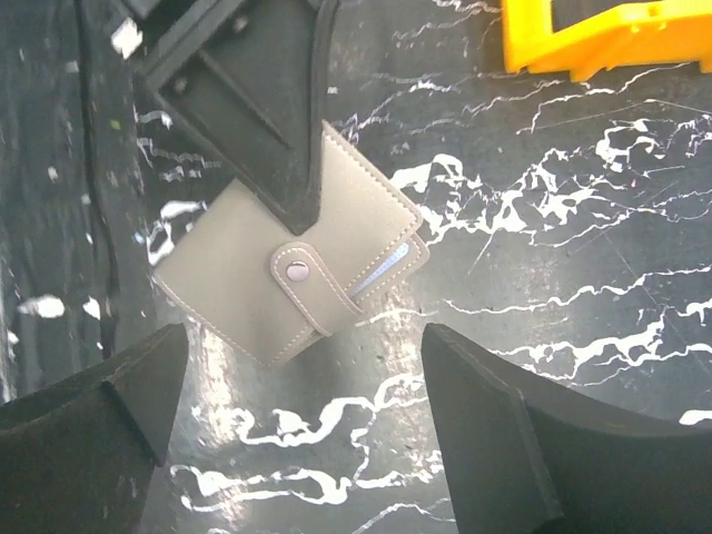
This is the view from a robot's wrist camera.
<question>How far away does the card holder located at (x=220, y=279) sit from the point where this was shot in m?</question>
<answer>about 0.214 m</answer>
<question>Tell me if the point at (x=636, y=333) is nearer to the camera than 0.2 m.</question>
<answer>no</answer>
<question>What's the camera's distance to the point at (x=60, y=73) in m?</question>
<answer>about 0.318 m</answer>
